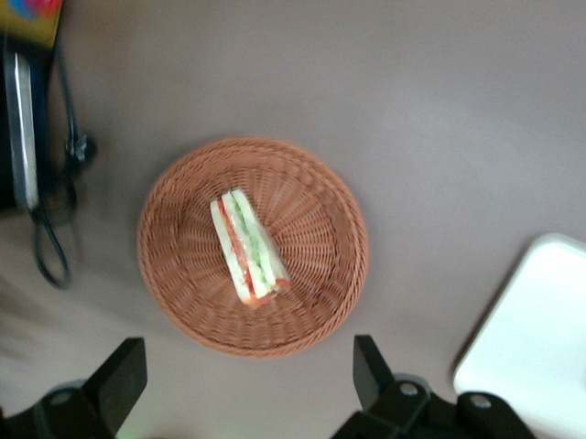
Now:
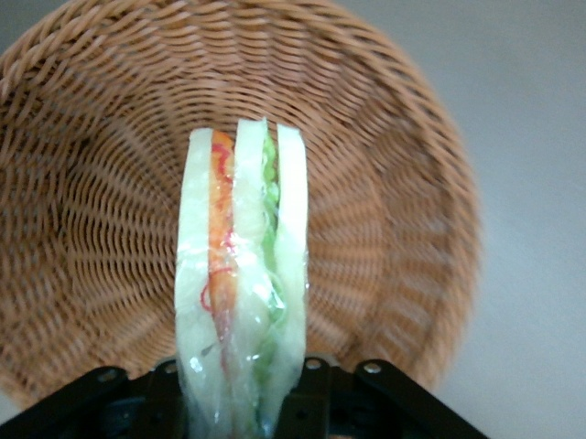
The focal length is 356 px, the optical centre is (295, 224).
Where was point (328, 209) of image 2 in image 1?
[293, 211]
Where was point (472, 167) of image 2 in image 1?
[354, 163]
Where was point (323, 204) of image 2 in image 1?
[290, 210]
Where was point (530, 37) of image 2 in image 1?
[352, 93]
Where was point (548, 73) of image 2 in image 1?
[369, 105]
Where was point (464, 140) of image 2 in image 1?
[344, 152]
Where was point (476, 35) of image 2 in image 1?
[327, 103]
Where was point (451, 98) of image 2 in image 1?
[328, 136]
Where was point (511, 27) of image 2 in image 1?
[341, 93]
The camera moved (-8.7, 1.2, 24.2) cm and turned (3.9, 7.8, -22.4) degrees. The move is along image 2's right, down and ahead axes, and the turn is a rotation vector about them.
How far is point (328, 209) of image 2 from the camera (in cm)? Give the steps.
In image 1: (293, 211)
Lens distortion: small
Without the rotation = (293, 211) rotated by (-3.9, -7.8, 22.4) degrees = (246, 225)
Disparity in x = 246 - 328 = -82 px
Pixels from centre = 246 - 295 = -49 px
Depth = (focal length × move right - pixels from centre × move ahead) / disparity = (356 × (-8.7) - (-49) × 24.2) / (-82) = (-3097.2 - (-1185.8)) / (-82) = -1911.4 / (-82) = 23.3 cm
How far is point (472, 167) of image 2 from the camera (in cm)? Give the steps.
In image 1: (354, 163)
Lens distortion: small
Without the rotation = (354, 163) rotated by (-3.9, -7.8, 22.4) degrees = (320, 205)
Disparity in x = 320 - 472 = -152 px
Pixels from centre = 320 - 295 = 25 px
Depth = (focal length × move right - pixels from centre × move ahead) / disparity = (356 × (-8.7) - 25 × 24.2) / (-152) = (-3097.2 - 605) / (-152) = -3702.2 / (-152) = 24.4 cm
